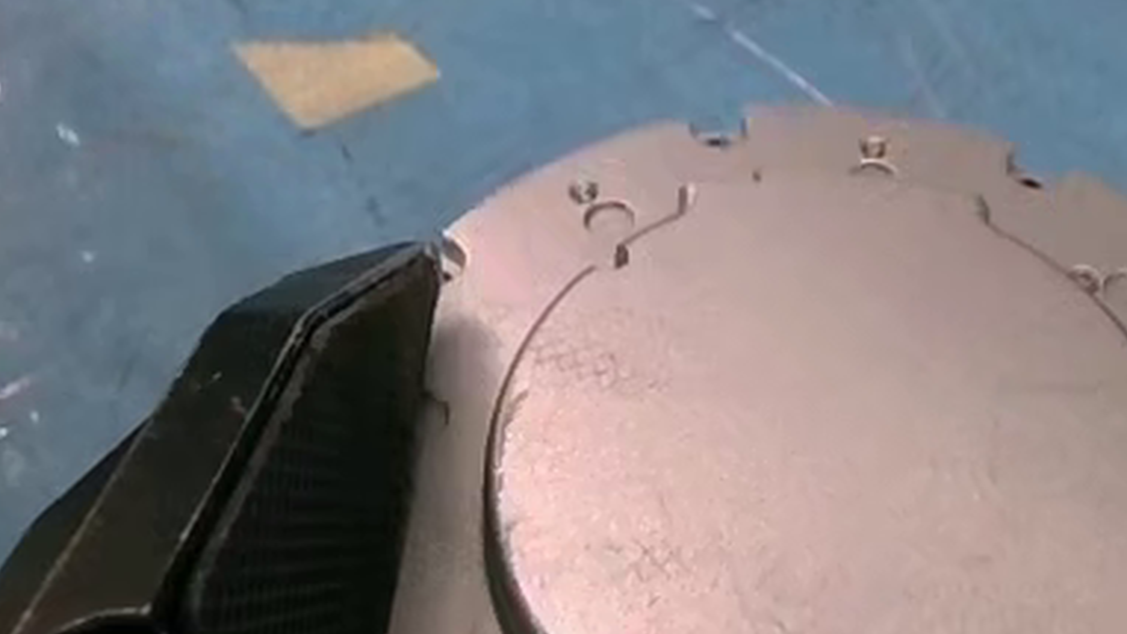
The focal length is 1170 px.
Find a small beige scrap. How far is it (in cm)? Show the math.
Location: (323, 84)
Endpoints: (263, 86), (437, 74)
Apparent size = sqrt((437 - 263)^2 + (86 - 74)^2) = 174 px
True size ≈ 2.8 cm
Depth = focal length * true size / apparent size = 1170 * 2.8 / 174 = 18.8 cm
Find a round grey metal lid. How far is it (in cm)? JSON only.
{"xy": [842, 514], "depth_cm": 8.2}
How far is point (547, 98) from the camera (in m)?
0.188
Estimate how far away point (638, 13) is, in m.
0.205
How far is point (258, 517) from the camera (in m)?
0.066
